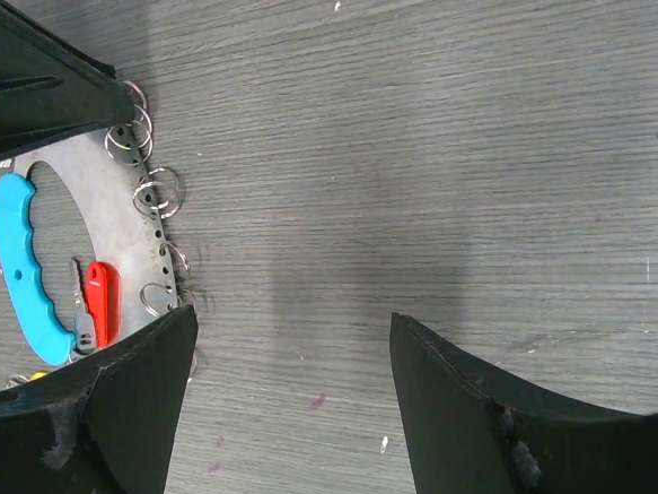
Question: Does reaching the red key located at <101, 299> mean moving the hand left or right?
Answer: left

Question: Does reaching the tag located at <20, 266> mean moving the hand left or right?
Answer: left

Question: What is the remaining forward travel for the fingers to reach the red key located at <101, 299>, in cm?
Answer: 6 centimeters

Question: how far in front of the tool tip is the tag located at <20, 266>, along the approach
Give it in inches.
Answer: 3 inches

